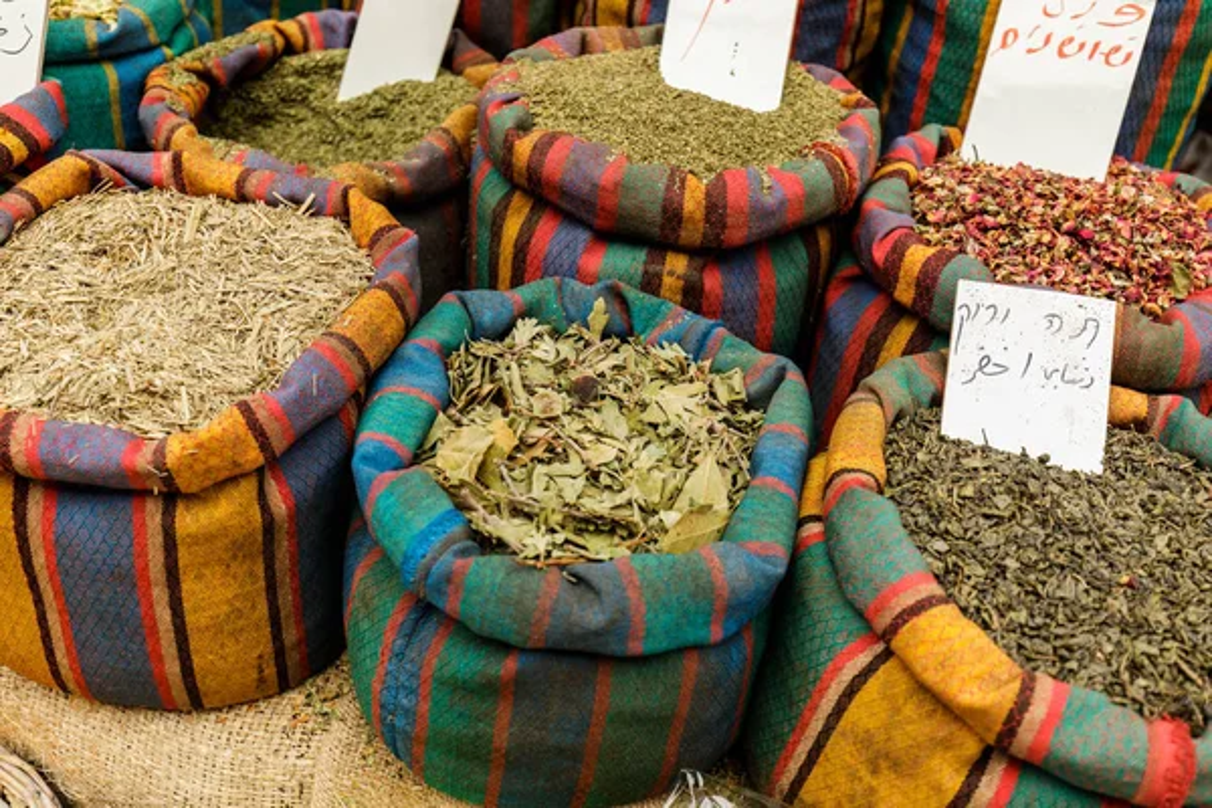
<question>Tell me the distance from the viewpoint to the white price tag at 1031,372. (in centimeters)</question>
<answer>The depth is 122.5 centimeters.</answer>
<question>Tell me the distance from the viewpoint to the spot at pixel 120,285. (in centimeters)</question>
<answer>The depth is 123.4 centimeters.</answer>
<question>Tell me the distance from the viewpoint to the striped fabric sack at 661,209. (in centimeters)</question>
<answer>The depth is 126.3 centimeters.</answer>
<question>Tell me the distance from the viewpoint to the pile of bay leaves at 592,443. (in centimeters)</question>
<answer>The depth is 117.0 centimeters.</answer>
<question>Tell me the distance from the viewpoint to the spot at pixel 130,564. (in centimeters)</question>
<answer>The depth is 109.8 centimeters.</answer>
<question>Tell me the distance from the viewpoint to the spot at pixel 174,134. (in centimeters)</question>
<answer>The depth is 142.1 centimeters.</answer>
